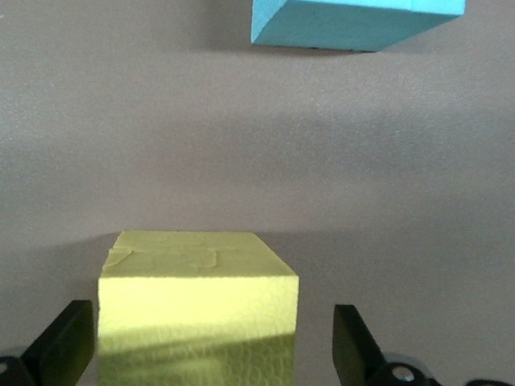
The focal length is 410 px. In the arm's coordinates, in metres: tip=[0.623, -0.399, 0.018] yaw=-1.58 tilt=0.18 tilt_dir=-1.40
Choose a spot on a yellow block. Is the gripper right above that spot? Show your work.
Yellow block: pixel (198, 325)
Where the gripper would land: (213, 324)
Offset right in the picture ≈ -0.008 m
Offset up in the picture ≈ 0.018 m
Picture right, in the arm's axes = (cos(yaw), sin(yaw)) = (cos(-1.58), sin(-1.58)) = (-0.009, -1.000)
Picture up, in the arm's axes = (-sin(yaw), cos(yaw)) = (1.000, -0.009)
Move = offset right · picture right + offset up · picture up = -0.008 · (-0.009, -1.000) + 0.018 · (1.000, -0.009) = (0.018, 0.008) m
Target = tip + move = (0.623, -0.399) + (0.018, 0.008) = (0.641, -0.391) m
Length of the move = √(0.018² + 0.008²) = 0.01970 m
Lined up (within 0.02 m)? 0.01970 < 0.02, so yes
